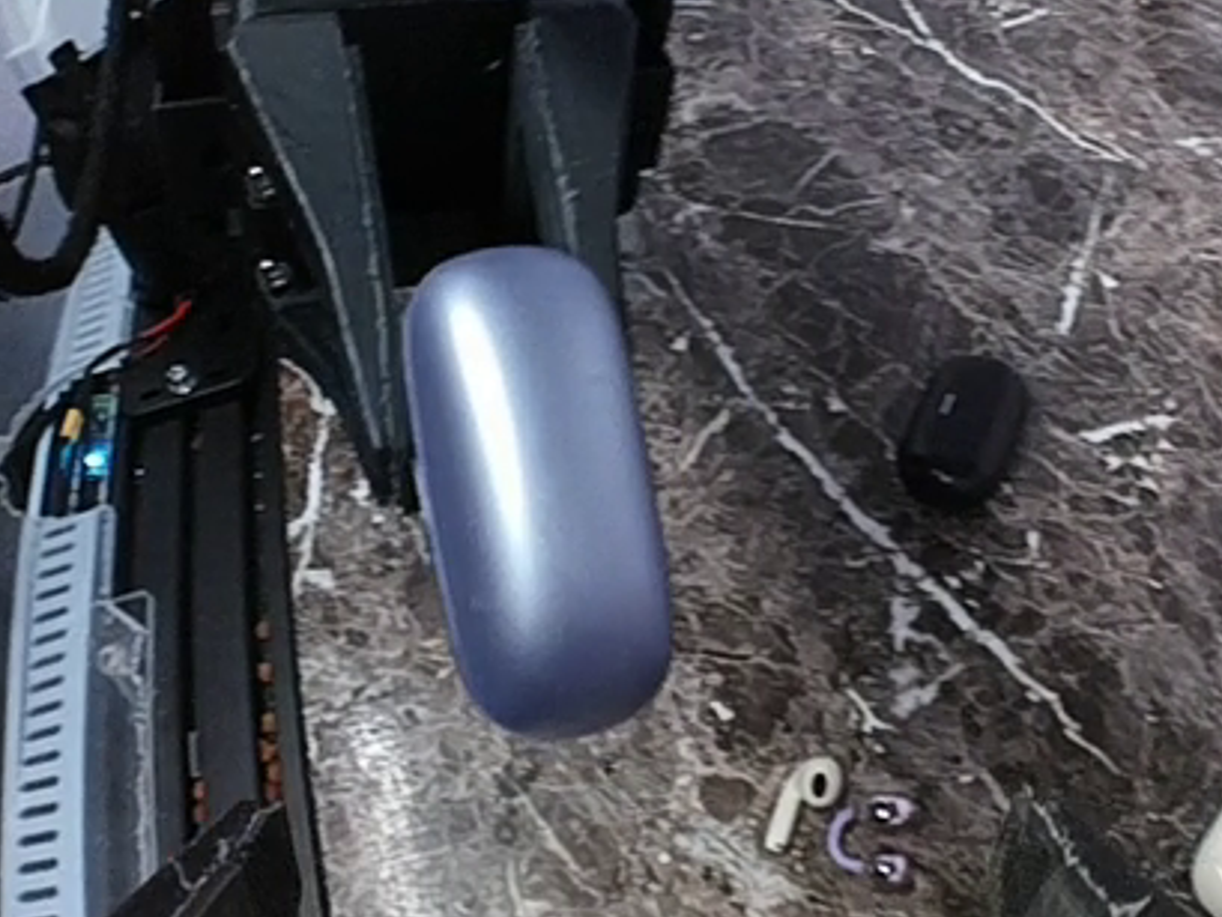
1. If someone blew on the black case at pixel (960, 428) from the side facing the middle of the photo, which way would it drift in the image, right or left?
Right
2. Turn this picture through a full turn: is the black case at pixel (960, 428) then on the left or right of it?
Right
